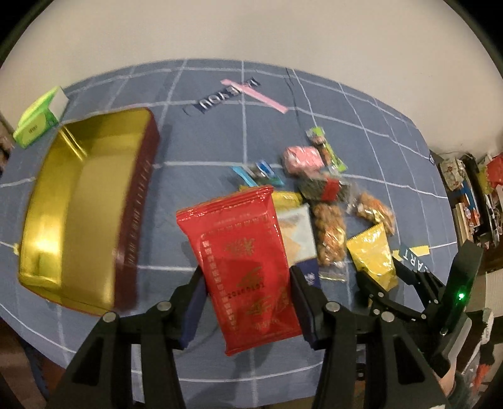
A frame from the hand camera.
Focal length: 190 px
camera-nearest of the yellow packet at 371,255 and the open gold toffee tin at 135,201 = open gold toffee tin
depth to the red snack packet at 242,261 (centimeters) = 10.4
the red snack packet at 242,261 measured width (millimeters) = 48
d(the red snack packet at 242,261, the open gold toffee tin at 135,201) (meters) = 0.136
